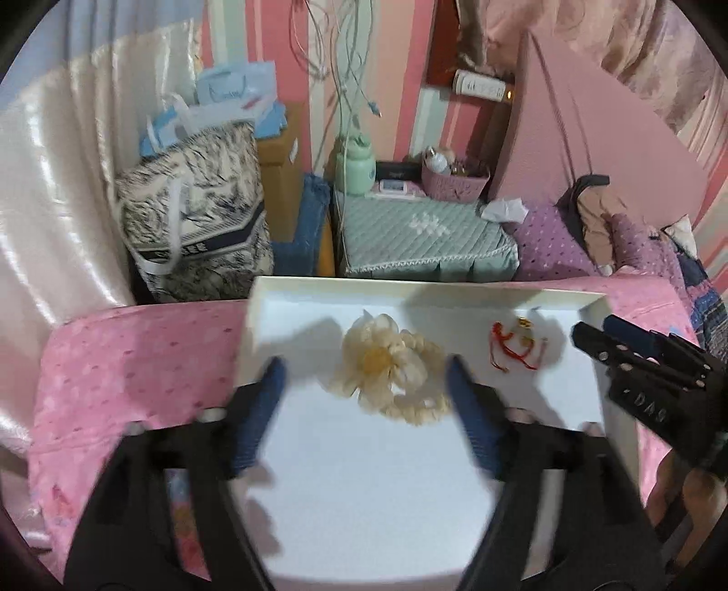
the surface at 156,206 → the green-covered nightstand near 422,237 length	581 mm
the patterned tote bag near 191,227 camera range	355 mm
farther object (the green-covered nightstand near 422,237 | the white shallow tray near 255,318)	The green-covered nightstand
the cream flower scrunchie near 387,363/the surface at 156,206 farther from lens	The surface at 156,206
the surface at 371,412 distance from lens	178 mm
